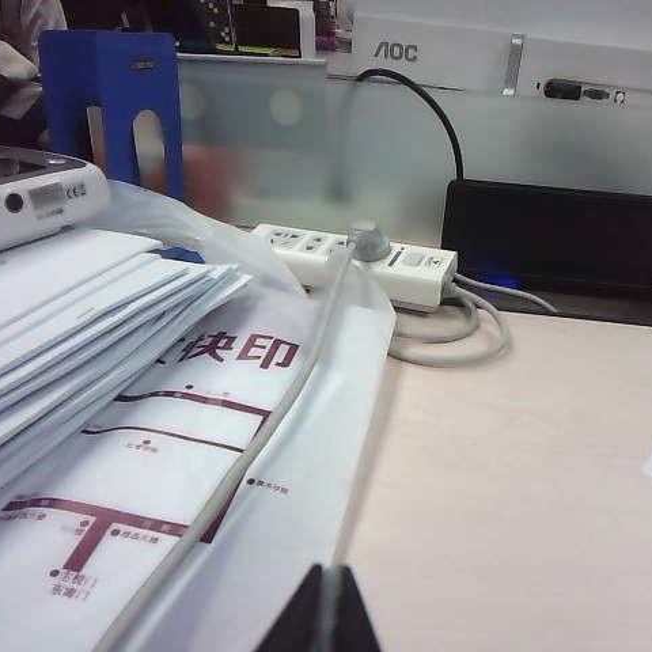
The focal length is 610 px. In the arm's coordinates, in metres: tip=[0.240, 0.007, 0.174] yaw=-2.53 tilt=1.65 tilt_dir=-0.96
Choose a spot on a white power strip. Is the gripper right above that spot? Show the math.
White power strip: at (416, 279)
Where the gripper would land: below the image
Error right in the image ≈ 0.034 m
Error up in the image ≈ 0.414 m
Image right, in the arm's axes = (cos(yaw), sin(yaw)) = (cos(-2.53), sin(-2.53)) = (-0.819, -0.574)
Image up, in the arm's axes = (-sin(yaw), cos(yaw)) = (0.574, -0.819)
Move = error right · image right + error up · image up = 0.034 · (-0.819, -0.574) + 0.414 · (0.574, -0.819) = (0.210, -0.359) m
New position = tip + move = (0.240, 0.007) + (0.210, -0.359) = (0.450, -0.352) m
Length of the move = √(0.210² + (-0.359)²) = 0.416 m
Lined up (within 0.02 m)? 0.416 ≥ 0.02, so no
